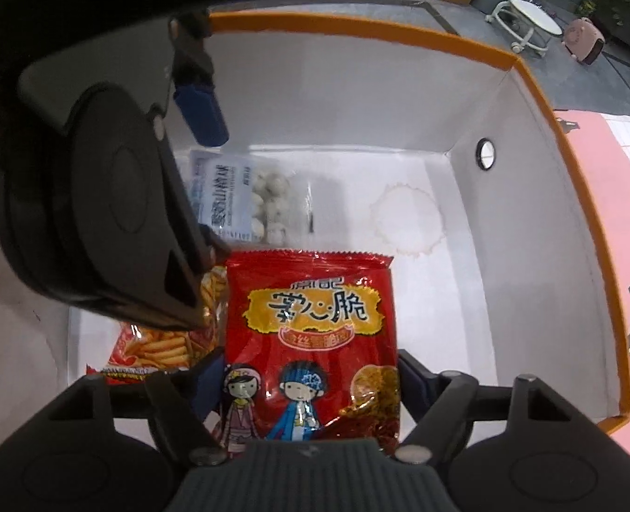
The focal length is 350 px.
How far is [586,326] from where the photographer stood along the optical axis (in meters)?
0.13

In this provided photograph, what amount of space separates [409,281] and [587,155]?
0.32 meters

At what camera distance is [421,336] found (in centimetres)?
21.5

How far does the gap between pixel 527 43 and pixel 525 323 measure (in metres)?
1.43

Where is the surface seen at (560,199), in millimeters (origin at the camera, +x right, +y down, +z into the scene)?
(132, -33, 153)

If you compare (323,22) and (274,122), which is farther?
(274,122)

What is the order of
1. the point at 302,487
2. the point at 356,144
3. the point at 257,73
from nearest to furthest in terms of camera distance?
the point at 302,487 < the point at 257,73 < the point at 356,144

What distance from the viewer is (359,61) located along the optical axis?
0.17m

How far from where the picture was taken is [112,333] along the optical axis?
0.601ft

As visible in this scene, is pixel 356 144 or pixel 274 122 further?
pixel 356 144

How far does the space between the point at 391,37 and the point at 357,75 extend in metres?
0.03

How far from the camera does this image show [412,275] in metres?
0.23

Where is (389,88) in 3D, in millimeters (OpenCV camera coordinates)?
(45, -102, 192)

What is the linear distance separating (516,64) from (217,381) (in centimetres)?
23.3

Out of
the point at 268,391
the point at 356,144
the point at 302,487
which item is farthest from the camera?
the point at 356,144

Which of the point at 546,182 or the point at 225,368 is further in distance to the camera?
the point at 546,182

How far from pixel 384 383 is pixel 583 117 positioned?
48.2 centimetres

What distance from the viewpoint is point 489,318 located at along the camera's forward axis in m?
0.22

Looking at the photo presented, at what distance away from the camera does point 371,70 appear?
0.579ft

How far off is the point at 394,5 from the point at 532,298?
128.4 cm

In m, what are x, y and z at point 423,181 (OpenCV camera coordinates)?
(0.082, -0.057, 0.253)

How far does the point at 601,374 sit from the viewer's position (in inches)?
4.68

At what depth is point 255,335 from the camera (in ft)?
0.42
